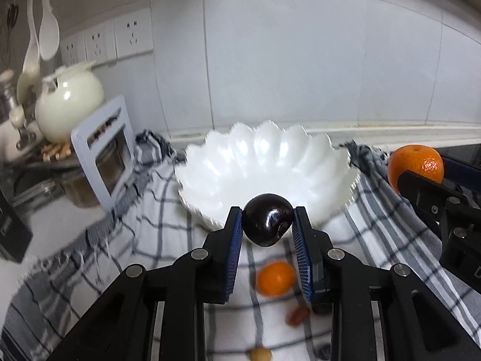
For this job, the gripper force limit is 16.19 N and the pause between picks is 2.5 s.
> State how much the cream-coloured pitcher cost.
I can't tell from the photo what the pitcher cost.
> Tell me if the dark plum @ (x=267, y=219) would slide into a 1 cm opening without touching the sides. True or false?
False
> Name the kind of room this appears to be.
A kitchen
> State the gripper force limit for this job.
The gripper force limit is 16.19 N.
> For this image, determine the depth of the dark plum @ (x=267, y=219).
10.9 cm
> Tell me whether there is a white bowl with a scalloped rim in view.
Yes, there is a white bowl with a scalloped rim.
